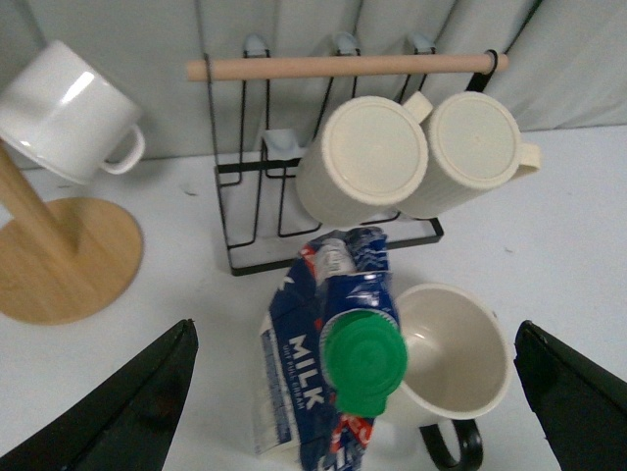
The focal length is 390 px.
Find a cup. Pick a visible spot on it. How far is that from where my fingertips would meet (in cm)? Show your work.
Where the fingertips would meet: pixel (347, 323), depth ≈ 10.2 cm
Cup: pixel (66, 118), depth ≈ 23.9 cm
Forward = object depth - fingertip depth = 23.9 - 10.2 = 13.7 cm
Right of the fingertips ≈ -16.2 cm
Down from the fingertips ≈ -9.7 cm
Distance = √(forward² + right² + down²) = √(13.7² + (-16.2)² + (-9.7)²) = 23.3 cm
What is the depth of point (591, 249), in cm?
45.2
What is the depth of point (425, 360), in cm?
34.4
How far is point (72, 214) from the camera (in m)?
0.361
